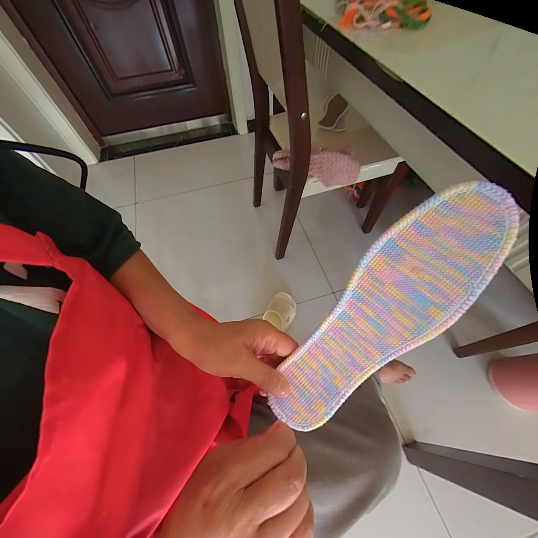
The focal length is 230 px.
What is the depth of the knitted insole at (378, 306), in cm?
18.9
